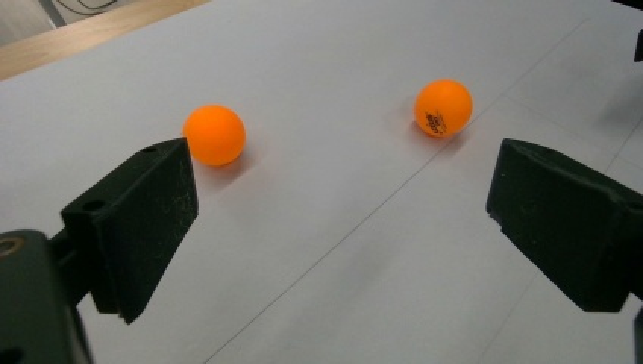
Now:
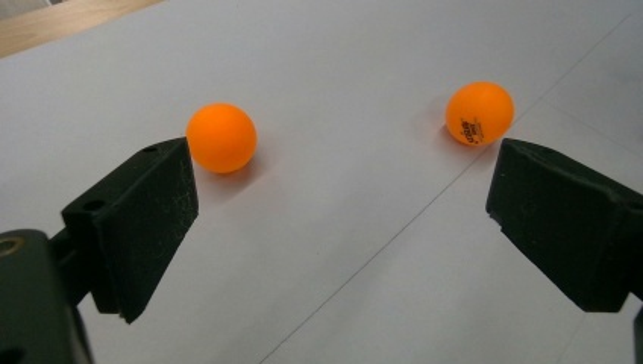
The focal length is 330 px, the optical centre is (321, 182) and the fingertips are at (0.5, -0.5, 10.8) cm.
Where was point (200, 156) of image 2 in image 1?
[196, 151]
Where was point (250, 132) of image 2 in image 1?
[240, 129]
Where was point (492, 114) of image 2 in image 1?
[453, 107]
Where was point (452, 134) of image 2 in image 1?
[420, 127]
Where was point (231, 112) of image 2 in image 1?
[223, 113]
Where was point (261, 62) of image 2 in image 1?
[251, 70]
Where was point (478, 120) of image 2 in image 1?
[440, 113]
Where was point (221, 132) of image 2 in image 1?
[214, 130]
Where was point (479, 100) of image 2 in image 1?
[442, 96]
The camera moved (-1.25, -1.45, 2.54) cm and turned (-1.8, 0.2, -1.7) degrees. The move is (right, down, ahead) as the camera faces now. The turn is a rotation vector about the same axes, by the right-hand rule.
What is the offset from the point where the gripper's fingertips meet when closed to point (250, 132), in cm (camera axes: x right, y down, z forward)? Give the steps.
Same point in image 1: (240, 129)
Lens distortion: small
With the camera's turn undone = (240, 129) rotated by (1.8, -0.2, 1.7) degrees = (240, 116)
Parallax in y = 116 - 132 = -16 px
Pixels from centre = 116 - 182 = -66 px
Depth = (focal length * move down - pixels from centre * move ahead) / parallax = (330 * (-1.45) - (-66) * 2.54) / (-16) = (-478.5 - (-167.64)) / (-16) = -310.86 / (-16) = 19.4 cm
Right of the camera = (x - centre x) * depth / focal length = (250 - 321) * 19.4 / 330 = -4.2 cm
Down from the camera = (y - centre y) * depth / focal length = (132 - 182) * 19.4 / 330 = -2.9 cm
From the fingertips = (right, down, depth) - fingertips = (-4.2, -2.9, 19.4) - (0.5, -0.5, 10.8) = (-4.7, -2.4, 8.6) cm
Between the fingers? no
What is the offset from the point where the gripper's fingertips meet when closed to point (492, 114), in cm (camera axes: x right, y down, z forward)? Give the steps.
Same point in image 1: (453, 107)
Lens distortion: small
With the camera's turn undone = (453, 107) rotated by (1.8, -0.2, 1.7) degrees = (455, 100)
Parallax in x = 455 - 492 = -37 px
Pixels from centre = 455 - 321 = 134 px
Depth = (focal length * move right - pixels from centre * move ahead) / parallax = (330 * (-1.25) - 134 * 2.54) / (-37) = (-412.5 - 340.36) / (-37) = -752.86 / (-37) = 20.3 cm
Right of the camera = (x - centre x) * depth / focal length = (492 - 321) * 20.3 / 330 = 10.5 cm
Down from the camera = (y - centre y) * depth / focal length = (114 - 182) * 20.3 / 330 = -4.2 cm
From the fingertips = (right, down, depth) - fingertips = (10.5, -4.2, 20.3) - (0.5, -0.5, 10.8) = (10.0, -3.7, 9.5) cm
Between the fingers? no
